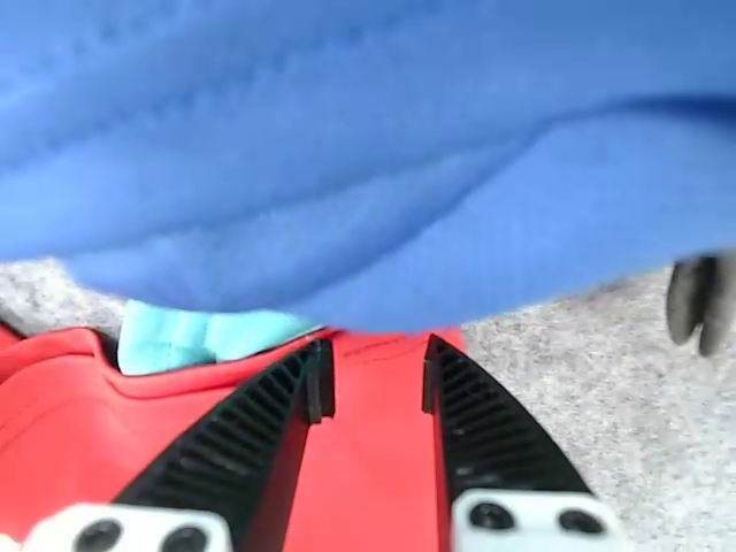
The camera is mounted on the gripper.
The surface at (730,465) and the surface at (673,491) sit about two centimetres from each other.
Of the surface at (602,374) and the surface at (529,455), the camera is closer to the surface at (529,455).
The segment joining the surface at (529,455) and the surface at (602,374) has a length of seven centimetres.
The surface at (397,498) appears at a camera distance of eighteen centimetres.
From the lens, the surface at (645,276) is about thirteen centimetres away.
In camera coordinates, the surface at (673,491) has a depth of seventeen centimetres.
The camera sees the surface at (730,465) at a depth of sixteen centimetres.
